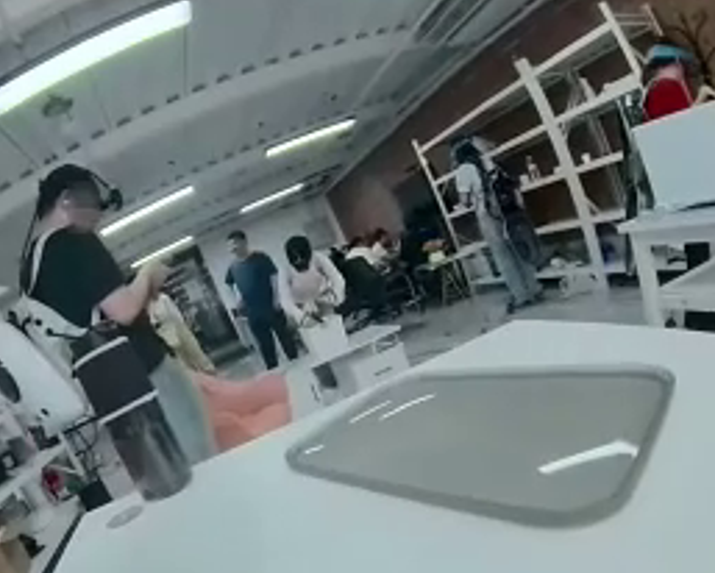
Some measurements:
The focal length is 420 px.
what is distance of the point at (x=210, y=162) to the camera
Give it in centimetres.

Approximately 510.8 centimetres

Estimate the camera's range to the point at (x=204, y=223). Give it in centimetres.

Approximately 497.4 centimetres

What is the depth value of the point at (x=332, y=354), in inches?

Approximately 113.8 inches

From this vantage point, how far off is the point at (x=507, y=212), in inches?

Approximately 178.2 inches

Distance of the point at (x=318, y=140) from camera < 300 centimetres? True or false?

False

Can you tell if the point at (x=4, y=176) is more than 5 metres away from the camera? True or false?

False

